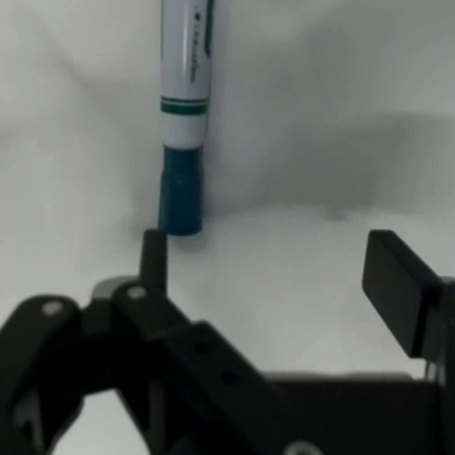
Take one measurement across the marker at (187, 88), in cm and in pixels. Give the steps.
Physical size ≈ 1.7 cm
Opposite edges: (160, 88), (210, 88)
Size in the image = 210 − 160 = 50 px
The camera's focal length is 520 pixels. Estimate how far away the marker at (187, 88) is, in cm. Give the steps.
Depth = focal length × physical size ÷ size in the image = 520 × 1.7 ÷ 50 = 17.7 cm
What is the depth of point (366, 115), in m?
0.180
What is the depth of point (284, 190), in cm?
19.6
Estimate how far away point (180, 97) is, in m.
0.181
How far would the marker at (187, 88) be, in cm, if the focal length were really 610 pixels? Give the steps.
Depth = focal length × physical size ÷ size in the image = 610 × 1.7 ÷ 50 = 20.7 cm
